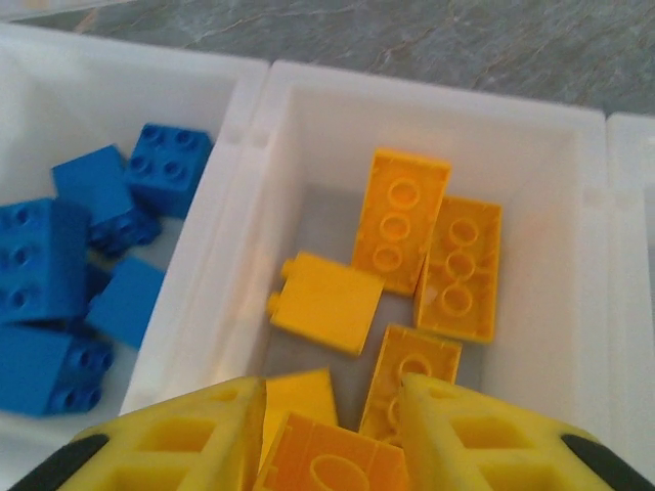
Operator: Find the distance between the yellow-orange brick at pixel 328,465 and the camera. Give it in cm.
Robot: 9.7 centimetres from the camera.
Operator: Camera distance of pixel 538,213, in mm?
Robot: Roughly 151 millimetres.
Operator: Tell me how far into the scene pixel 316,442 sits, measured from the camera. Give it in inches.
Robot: Roughly 3.9 inches.
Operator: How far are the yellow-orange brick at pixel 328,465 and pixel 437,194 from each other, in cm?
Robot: Around 11.0 centimetres, point to point.
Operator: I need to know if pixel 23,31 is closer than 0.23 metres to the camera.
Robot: Yes
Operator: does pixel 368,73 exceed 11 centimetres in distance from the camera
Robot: Yes
